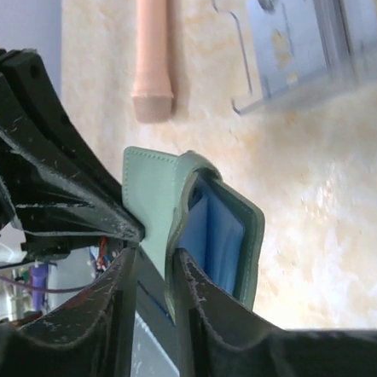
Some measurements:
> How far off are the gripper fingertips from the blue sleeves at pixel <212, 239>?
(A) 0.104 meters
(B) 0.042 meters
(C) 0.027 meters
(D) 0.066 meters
C
